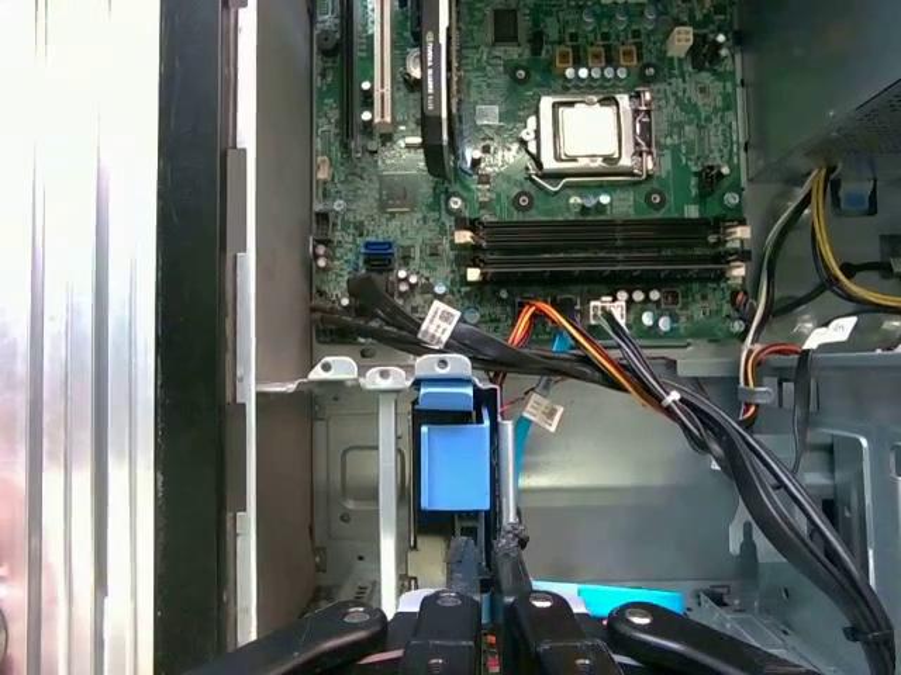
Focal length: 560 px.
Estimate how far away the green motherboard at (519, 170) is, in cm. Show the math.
Real span ≈ 24.3 cm
Edge pixels: (316, 170), (741, 170)
Span in the image = 741 − 316 = 425 px
Distance from the camera = focal length × real span ÷ span in the image = 560 × 24.3 ÷ 425 = 32.0 cm
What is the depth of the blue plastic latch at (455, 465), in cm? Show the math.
Real span ≈ 2.6 cm
Edge pixels: (455, 425), (455, 511)
Span in the image = 511 − 425 = 86 px
Distance from the camera = focal length × real span ÷ span in the image = 560 × 2.6 ÷ 86 = 16.9 cm
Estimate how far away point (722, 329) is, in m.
0.312
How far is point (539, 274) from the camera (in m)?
0.293
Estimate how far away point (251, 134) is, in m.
0.166
